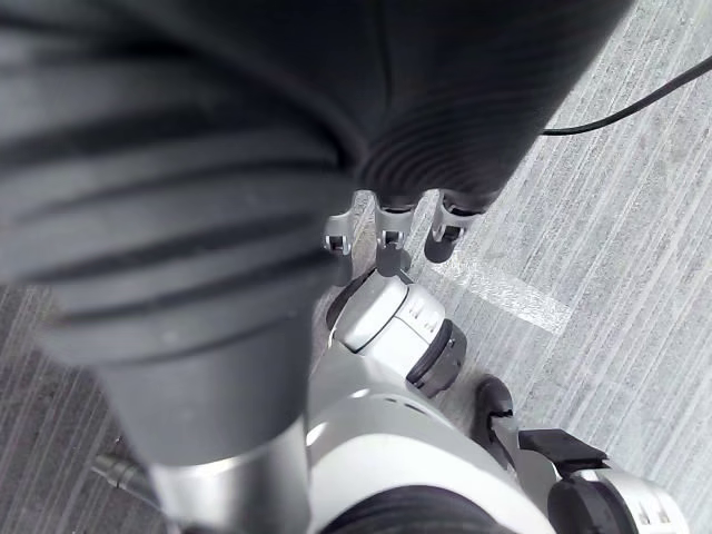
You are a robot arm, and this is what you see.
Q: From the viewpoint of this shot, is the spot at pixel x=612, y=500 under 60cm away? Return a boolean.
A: true
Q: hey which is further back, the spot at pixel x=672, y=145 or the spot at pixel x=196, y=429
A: the spot at pixel x=672, y=145
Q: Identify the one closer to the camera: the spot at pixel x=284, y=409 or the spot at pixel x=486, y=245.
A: the spot at pixel x=284, y=409
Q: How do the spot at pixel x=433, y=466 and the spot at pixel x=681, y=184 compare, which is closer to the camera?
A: the spot at pixel x=433, y=466
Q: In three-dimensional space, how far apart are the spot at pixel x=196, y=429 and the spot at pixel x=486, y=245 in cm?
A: 66.7cm
